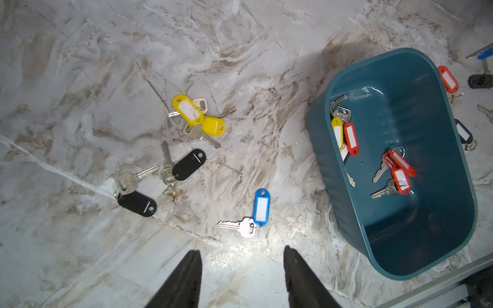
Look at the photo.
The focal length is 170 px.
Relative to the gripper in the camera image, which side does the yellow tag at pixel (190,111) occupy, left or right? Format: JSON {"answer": "left"}
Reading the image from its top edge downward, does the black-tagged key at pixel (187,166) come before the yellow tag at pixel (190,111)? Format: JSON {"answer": "no"}
